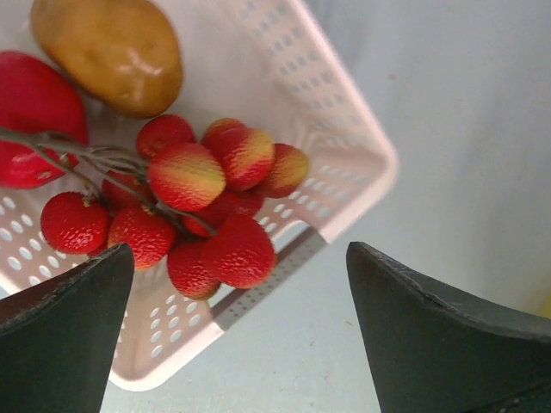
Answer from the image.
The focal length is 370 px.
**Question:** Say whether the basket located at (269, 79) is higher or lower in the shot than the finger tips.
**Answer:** In the shot, the basket located at (269, 79) appears higher than the finger tips.

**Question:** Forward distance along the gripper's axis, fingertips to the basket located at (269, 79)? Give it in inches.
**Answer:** 6.4 inches ahead.

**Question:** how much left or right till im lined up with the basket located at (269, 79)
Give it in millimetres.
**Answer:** Best guess: 21 millimetres right.

